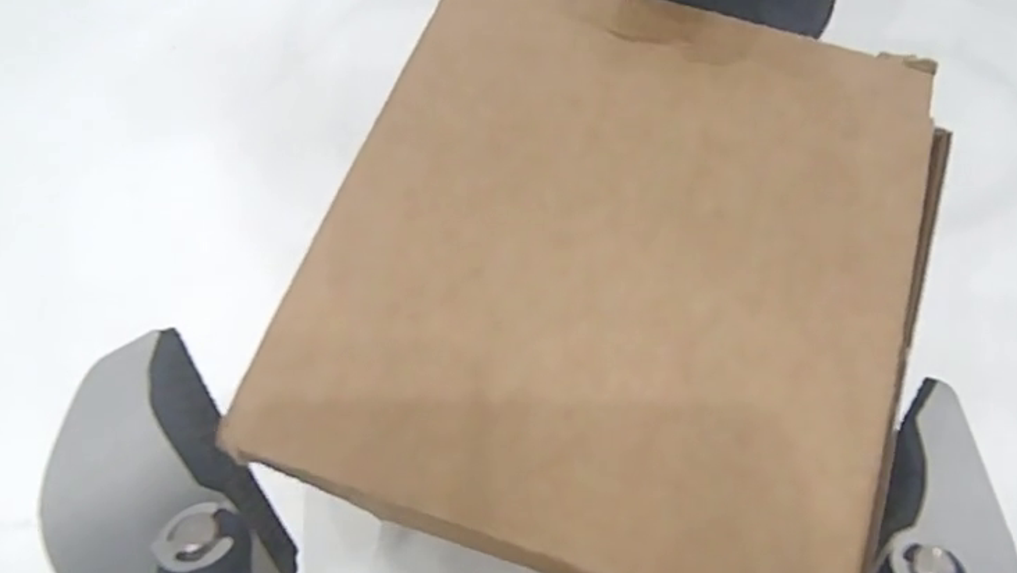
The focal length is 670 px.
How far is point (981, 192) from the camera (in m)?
0.19
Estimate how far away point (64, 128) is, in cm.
19.3
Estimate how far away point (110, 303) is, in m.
0.17
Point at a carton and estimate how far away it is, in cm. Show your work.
Pixel: (617, 278)
Edge pixels: (328, 212), (903, 367)
Apparent span = √((903 - 328)² + (367 - 212)²) = 596 px
Physical span ≈ 9.1 cm
Distance from the camera = focal length × physical span / apparent span = 670 × 9.1 / 596 = 10.2 cm
